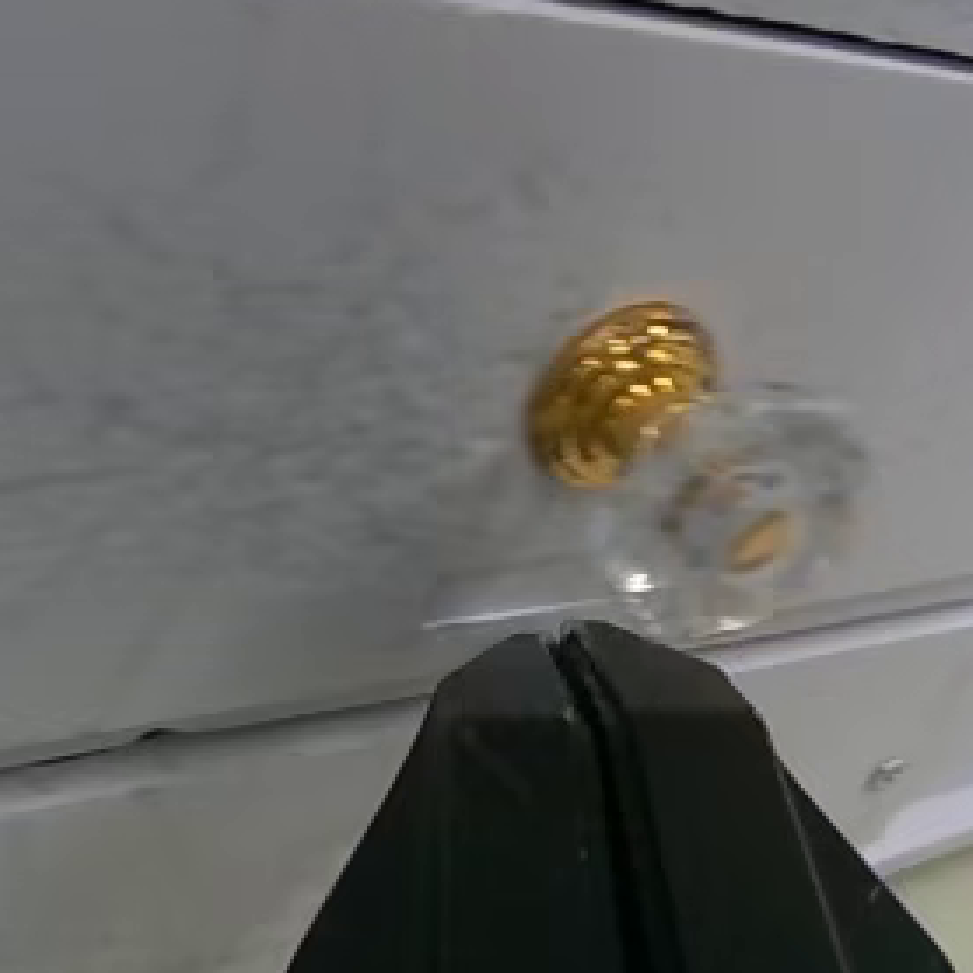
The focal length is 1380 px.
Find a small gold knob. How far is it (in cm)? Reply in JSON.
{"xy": [614, 393], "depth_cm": 9.1}
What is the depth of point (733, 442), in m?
0.102
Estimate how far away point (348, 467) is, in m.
0.086
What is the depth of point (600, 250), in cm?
8.5
